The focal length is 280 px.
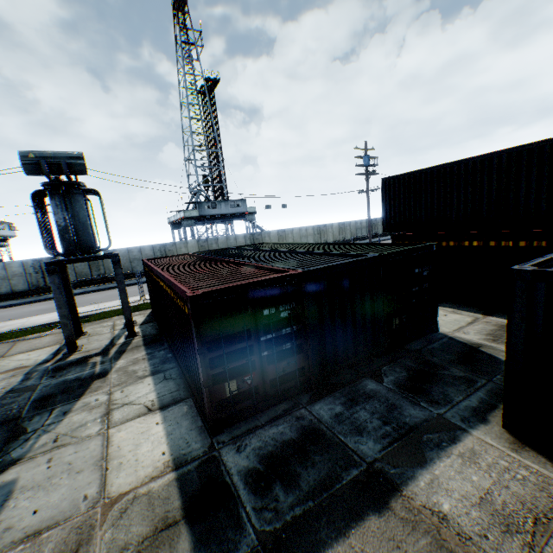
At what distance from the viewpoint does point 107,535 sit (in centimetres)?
399

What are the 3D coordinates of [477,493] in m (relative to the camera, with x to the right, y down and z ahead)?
(2.91, 3.15, 4.01)

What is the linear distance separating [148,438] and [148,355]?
15.1ft

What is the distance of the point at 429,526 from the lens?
366 cm

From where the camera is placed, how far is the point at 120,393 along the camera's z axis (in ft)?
25.2

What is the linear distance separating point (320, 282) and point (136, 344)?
8.50 metres

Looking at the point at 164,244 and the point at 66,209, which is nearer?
the point at 66,209

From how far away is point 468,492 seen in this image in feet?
13.3

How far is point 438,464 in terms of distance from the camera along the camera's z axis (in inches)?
179

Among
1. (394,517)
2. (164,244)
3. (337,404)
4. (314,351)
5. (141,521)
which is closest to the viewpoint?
(394,517)

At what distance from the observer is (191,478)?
15.7 ft

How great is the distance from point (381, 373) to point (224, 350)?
14.1ft

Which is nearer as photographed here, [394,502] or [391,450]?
[394,502]

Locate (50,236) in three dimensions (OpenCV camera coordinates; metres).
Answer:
(-9.51, -1.69, 11.64)

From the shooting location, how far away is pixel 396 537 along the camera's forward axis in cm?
358

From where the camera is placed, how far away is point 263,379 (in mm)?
6188

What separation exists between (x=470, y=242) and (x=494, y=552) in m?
10.4

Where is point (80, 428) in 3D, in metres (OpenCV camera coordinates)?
(-4.53, 3.51, 6.41)

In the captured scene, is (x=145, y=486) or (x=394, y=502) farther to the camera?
(x=145, y=486)

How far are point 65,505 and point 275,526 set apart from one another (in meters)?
3.52

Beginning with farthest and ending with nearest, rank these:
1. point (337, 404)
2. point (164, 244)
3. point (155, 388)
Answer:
point (164, 244)
point (155, 388)
point (337, 404)

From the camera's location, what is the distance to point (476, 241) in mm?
10859

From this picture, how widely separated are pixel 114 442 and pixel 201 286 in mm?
3726
